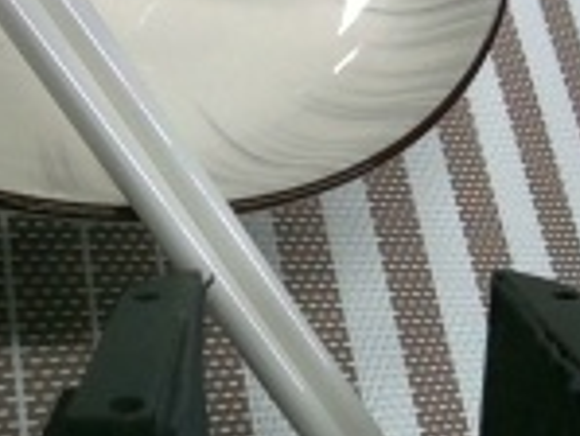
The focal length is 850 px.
Prompt: Which of the plate at [313, 107] and the spot at [21, 332] is at the greater distance from the camera?
Response: The plate at [313, 107]

Prompt: Which of the spot at [469, 165] and the white chopsticks at [208, 231] is at the greater distance from the camera?
Response: The spot at [469, 165]

Prompt: Which of the spot at [107, 375] and the spot at [531, 126] is at the greater distance from the camera?
Response: The spot at [531, 126]

Prompt: Which of the spot at [348, 270] and the spot at [251, 328] is at the greater distance from the camera?
Response: The spot at [348, 270]

Prompt: Find the distance between the white chopsticks at [208, 231] and the plate at [313, 107].
Response: Approx. 6.6 cm

